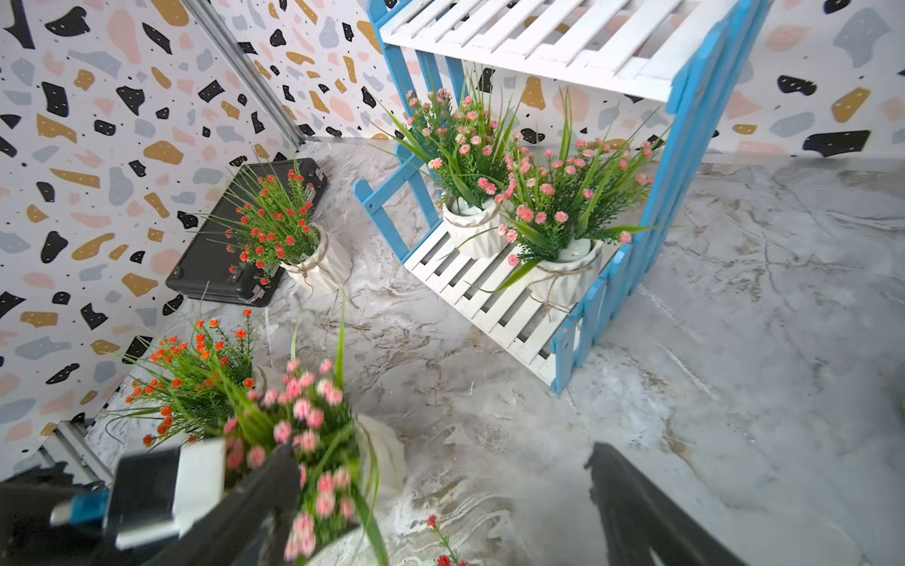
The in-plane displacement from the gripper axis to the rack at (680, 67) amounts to 124 millimeters right and 107 millimeters up.
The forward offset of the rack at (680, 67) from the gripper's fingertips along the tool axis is 138 millimeters.
